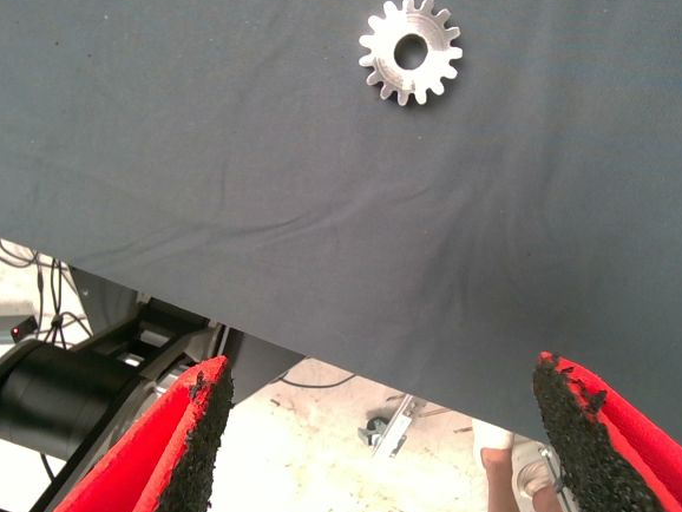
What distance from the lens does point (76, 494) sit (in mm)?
61

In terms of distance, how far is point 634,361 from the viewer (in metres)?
0.300

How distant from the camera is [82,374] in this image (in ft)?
1.856

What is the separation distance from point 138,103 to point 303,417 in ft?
4.568

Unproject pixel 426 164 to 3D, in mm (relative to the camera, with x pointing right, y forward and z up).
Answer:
(51, 268, 54)

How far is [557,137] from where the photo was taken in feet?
0.838

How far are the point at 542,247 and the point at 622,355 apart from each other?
9.8 cm

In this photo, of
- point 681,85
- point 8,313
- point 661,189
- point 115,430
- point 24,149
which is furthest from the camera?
point 8,313

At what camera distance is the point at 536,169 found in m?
0.263

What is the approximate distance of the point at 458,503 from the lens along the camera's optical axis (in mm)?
1580

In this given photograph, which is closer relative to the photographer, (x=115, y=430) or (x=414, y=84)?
(x=414, y=84)

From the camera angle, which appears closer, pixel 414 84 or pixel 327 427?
pixel 414 84

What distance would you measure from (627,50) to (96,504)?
29.1 centimetres

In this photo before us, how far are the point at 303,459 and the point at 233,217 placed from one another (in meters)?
1.474

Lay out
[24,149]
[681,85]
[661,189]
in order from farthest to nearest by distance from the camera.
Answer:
[24,149]
[661,189]
[681,85]

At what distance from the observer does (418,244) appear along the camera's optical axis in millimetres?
286

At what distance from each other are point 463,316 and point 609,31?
18.3 centimetres

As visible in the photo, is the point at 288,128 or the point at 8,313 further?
the point at 8,313

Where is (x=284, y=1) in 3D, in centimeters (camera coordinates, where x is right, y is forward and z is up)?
(-3.0, 24.3, 13.8)

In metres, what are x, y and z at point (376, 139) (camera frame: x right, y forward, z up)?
(0.021, 0.266, 0.068)

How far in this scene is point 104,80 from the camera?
0.870 feet

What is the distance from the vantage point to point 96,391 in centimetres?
55.6

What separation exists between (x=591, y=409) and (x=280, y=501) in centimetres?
180.7
